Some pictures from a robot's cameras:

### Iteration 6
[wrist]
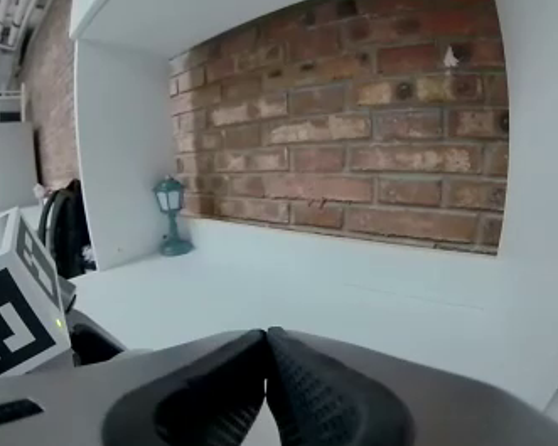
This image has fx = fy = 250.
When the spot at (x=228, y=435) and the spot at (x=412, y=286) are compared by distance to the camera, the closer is the spot at (x=228, y=435).
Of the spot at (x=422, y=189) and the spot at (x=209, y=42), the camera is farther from the spot at (x=209, y=42).

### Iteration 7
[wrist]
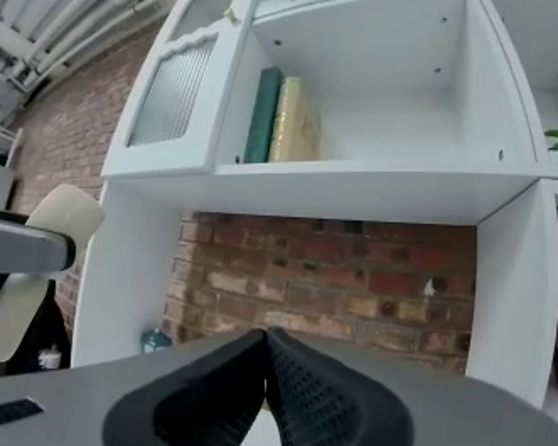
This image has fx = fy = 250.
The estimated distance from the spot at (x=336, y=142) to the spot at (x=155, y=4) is 67in.
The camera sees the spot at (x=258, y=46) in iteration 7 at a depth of 18in.
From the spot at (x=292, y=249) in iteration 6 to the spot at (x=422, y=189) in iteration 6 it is 10in.
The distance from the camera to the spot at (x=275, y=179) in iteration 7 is 14in.
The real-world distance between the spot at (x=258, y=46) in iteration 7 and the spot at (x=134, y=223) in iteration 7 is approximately 19in.
